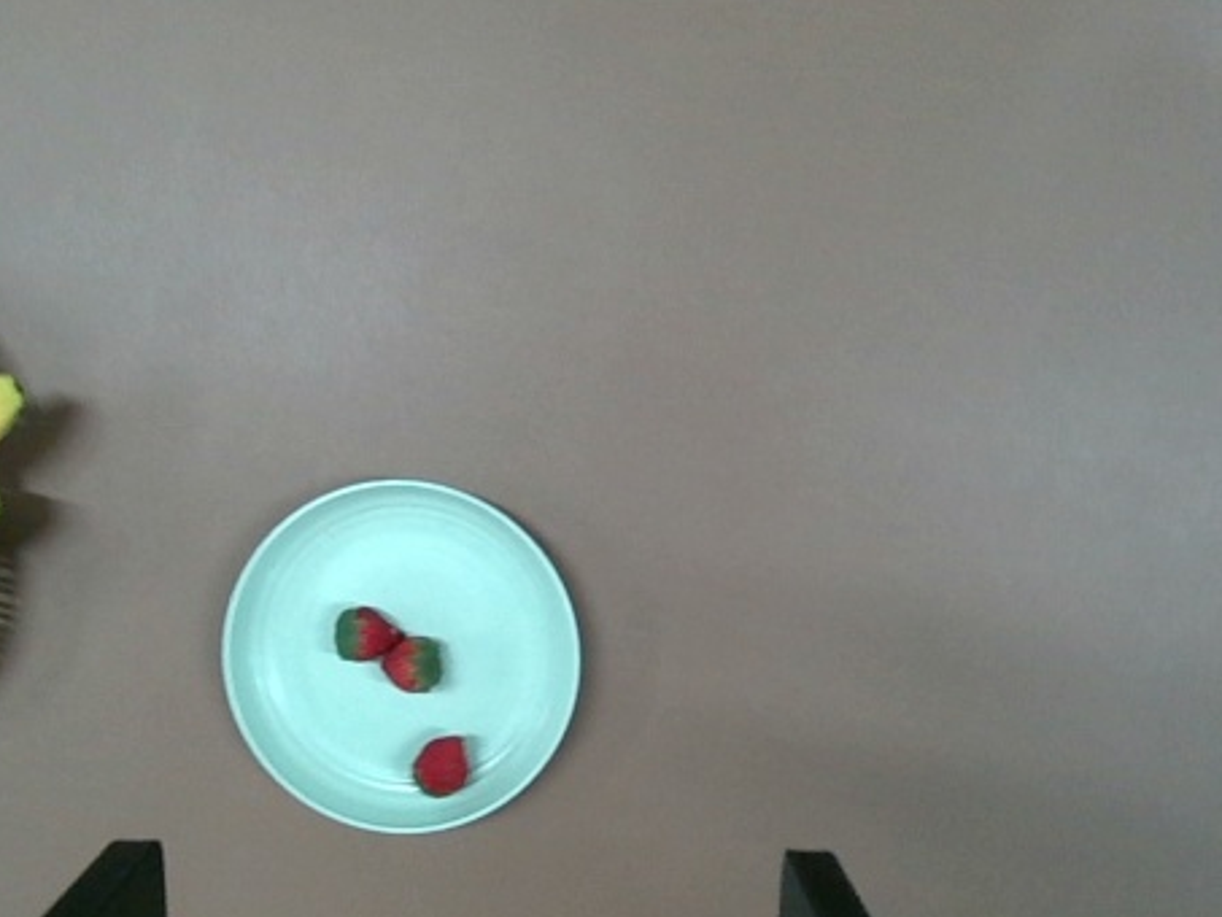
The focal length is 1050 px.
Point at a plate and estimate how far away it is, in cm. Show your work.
Position in the image: (419, 551)
Edges: (222, 656), (578, 656)
Size in the image = 578 - 222 = 356 px
True size ≈ 19.9 cm
Distance from the camera = focal length · true size / size in the image = 1050 · 19.9 / 356 = 58.7 cm
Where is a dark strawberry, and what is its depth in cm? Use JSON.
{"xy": [365, 632], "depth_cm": 57.2}
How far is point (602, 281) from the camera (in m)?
0.583
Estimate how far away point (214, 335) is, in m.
0.595
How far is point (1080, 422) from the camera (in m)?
0.577
